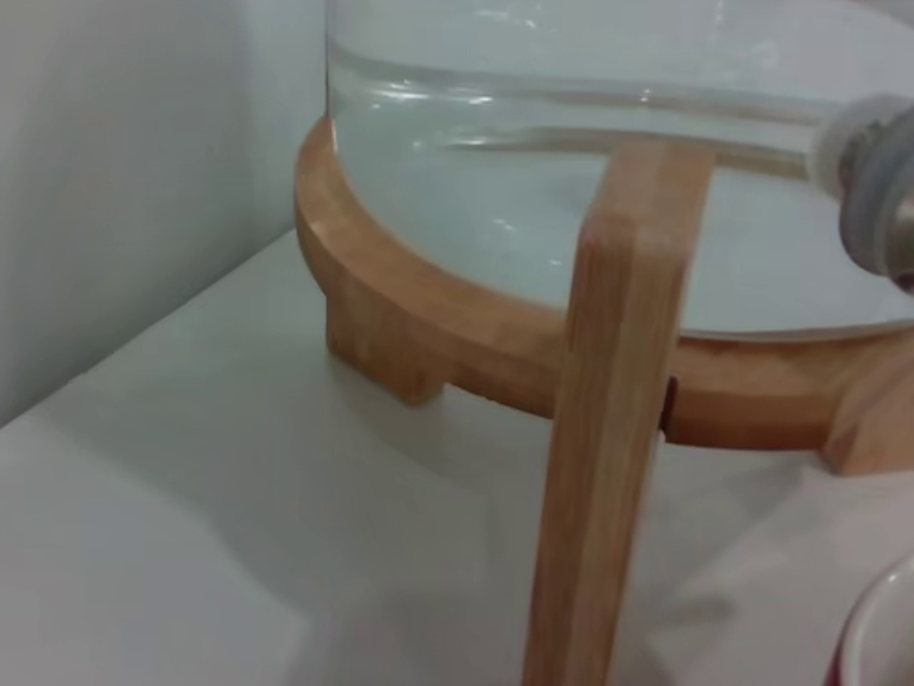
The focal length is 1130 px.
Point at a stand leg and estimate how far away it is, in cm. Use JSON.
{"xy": [596, 464], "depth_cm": 16.3}
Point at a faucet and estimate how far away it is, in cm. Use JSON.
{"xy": [885, 184], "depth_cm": 16.7}
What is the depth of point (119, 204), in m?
0.345
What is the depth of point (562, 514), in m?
0.171
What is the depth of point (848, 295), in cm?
18.7
